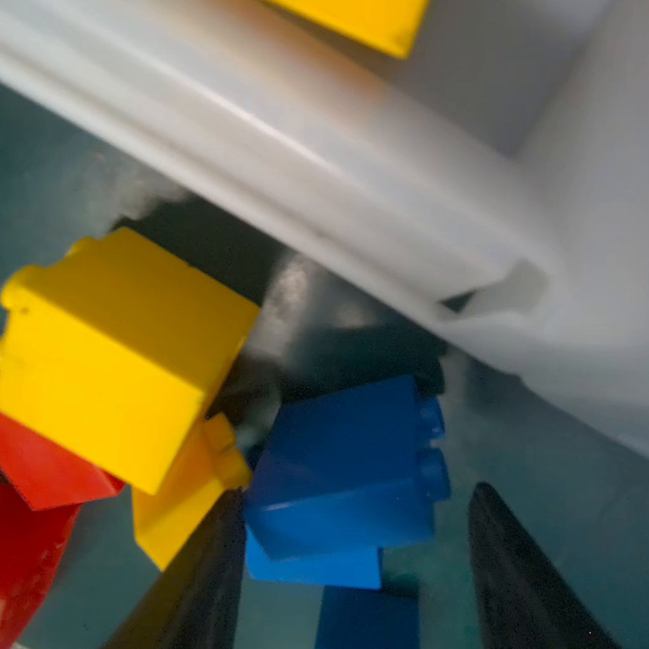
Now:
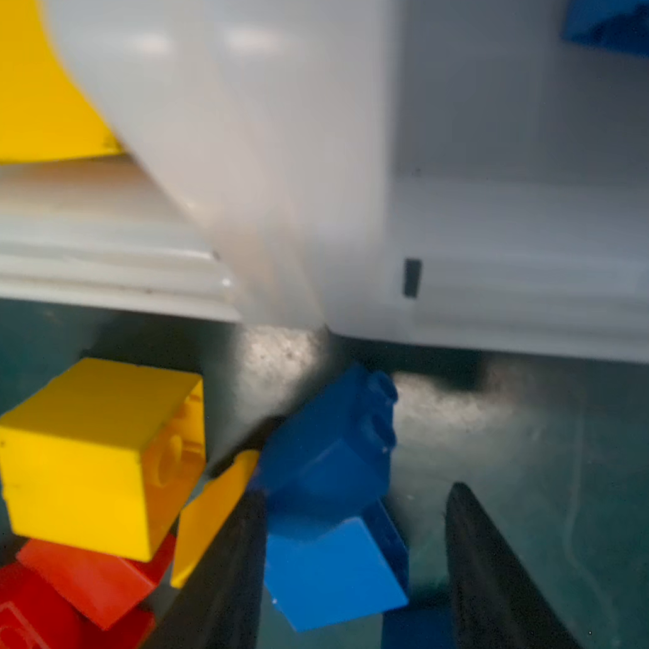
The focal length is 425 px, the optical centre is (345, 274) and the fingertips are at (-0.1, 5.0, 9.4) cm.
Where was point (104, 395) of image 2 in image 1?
[154, 295]
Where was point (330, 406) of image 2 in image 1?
[387, 420]
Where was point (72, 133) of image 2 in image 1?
[362, 5]
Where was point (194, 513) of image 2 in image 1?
[186, 456]
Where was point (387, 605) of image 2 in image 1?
[348, 584]
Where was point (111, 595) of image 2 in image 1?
[60, 484]
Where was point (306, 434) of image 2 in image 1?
[353, 441]
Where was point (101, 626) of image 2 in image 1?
[31, 505]
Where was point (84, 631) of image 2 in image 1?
[4, 499]
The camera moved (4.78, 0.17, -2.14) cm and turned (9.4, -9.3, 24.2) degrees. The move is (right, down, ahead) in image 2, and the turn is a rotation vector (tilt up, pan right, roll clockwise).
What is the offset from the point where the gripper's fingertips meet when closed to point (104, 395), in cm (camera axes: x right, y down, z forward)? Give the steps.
Match in image 1: (154, 295)
Lens distortion: small
Corrected for the turn = (154, 295) rotated by (-9.4, 9.3, -24.2) degrees = (264, 423)
Disparity in x = 264 − 104 = 160 px
Pixels from centre = 264 − 345 = -81 px
Depth = (focal length × move right − pixels from centre × move ahead) ÷ disparity = (425 × 4.78 − (-81) × (-2.14)) ÷ 160 = (2031.5 − 173.34) ÷ 160 = 1858.16 ÷ 160 = 11.6 cm
Right of the camera ≈ -6.6 cm
Down from the camera ≈ 3.1 cm
From the fingertips = (right, down, depth) − fingertips = (-6.6, 3.1, 11.6) − (-0.1, 5.0, 9.4) = (-6.5, -1.9, 2.2) cm
Would closing now pinch that exact spot? no
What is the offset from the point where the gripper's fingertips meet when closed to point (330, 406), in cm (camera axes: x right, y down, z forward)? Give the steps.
Match in image 1: (387, 420)
Lens distortion: small
Corrected for the turn = (387, 420) rotated by (-9.4, 9.3, -24.2) degrees = (541, 460)
Disparity in x = 541 − 330 = 211 px
Pixels from centre = 541 − 345 = 196 px
Depth = (focal length × move right − pixels from centre × move ahead) ÷ disparity = (425 × 4.78 − 196 × (-2.14)) ÷ 211 = (2031.5 − (-419.44)) ÷ 211 = 2450.94 ÷ 211 = 11.6 cm
Right of the camera ≈ -0.4 cm
Down from the camera ≈ 3.4 cm
From the fingertips = (right, down, depth) − fingertips = (-0.4, 3.4, 11.6) − (-0.1, 5.0, 9.4) = (-0.3, -1.6, 2.2) cm
Would closing now pinch that exact spot? no
